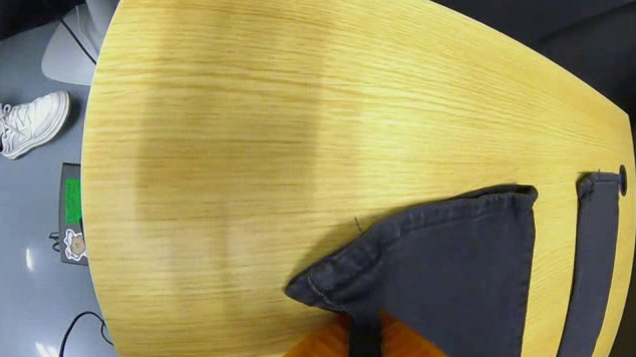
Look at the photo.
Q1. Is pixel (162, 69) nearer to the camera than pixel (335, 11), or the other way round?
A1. Pixel (162, 69)

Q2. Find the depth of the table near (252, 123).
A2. Approximately 13 cm

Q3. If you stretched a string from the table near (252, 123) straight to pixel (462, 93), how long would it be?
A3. Approximately 13 cm

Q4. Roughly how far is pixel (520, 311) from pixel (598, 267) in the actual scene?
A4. Approximately 22 cm

